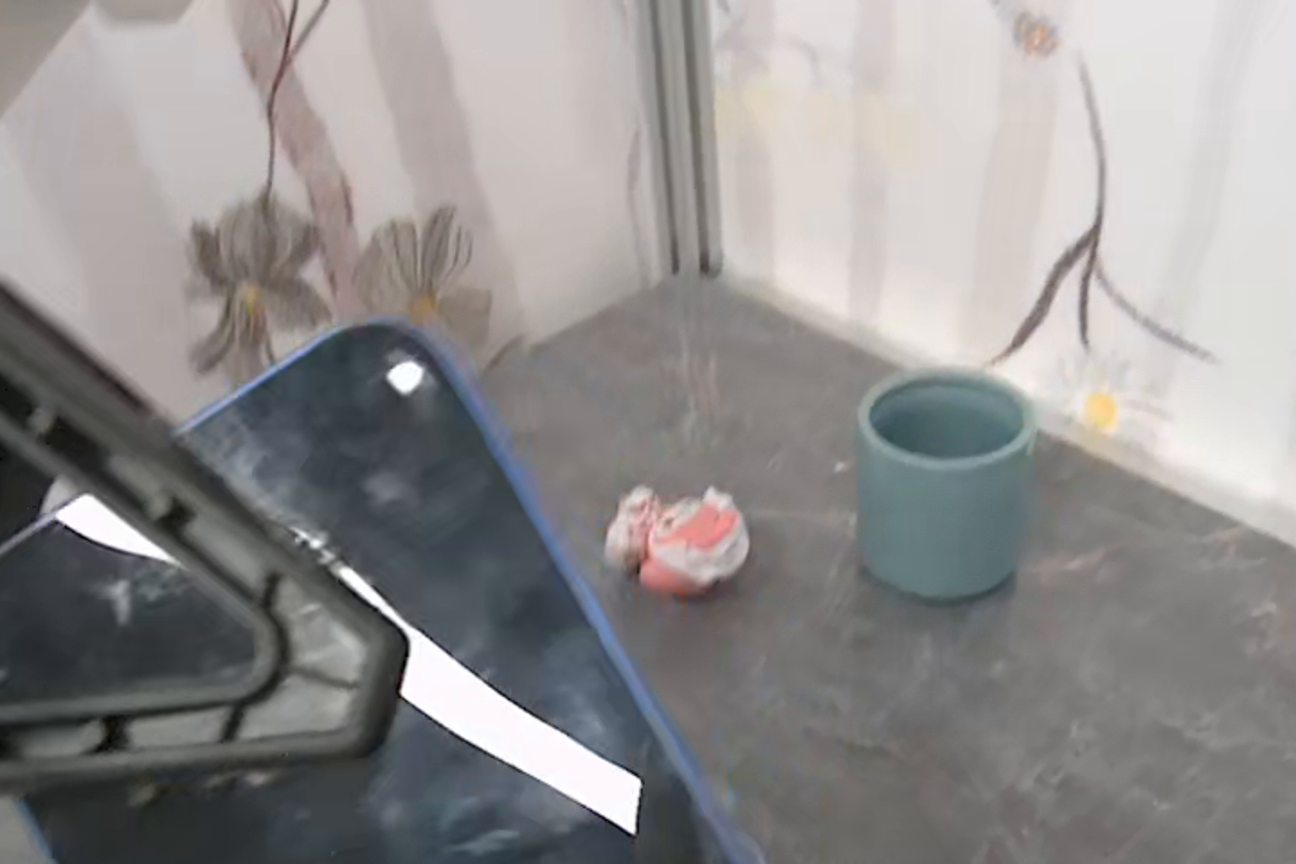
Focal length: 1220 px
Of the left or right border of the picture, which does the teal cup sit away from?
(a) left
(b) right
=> (a)
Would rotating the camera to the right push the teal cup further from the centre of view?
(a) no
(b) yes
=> (a)
